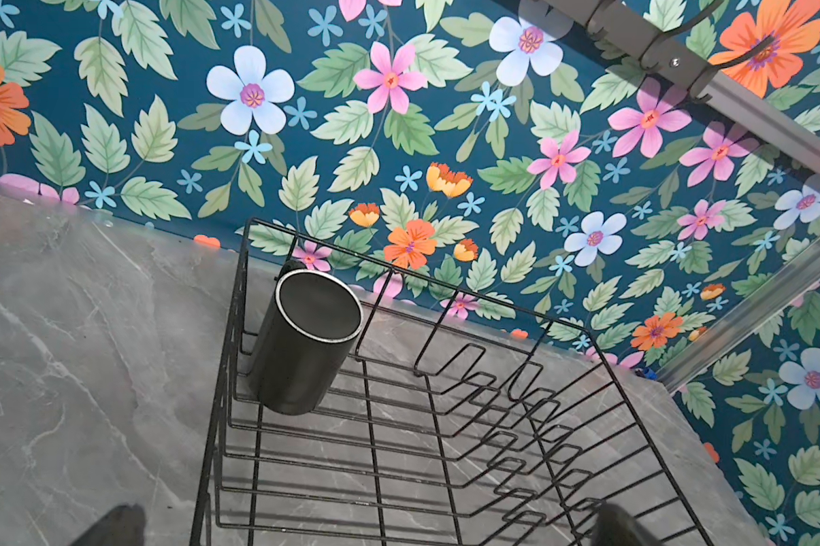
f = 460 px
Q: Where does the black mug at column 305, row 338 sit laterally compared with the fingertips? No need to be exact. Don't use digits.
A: left five centimetres
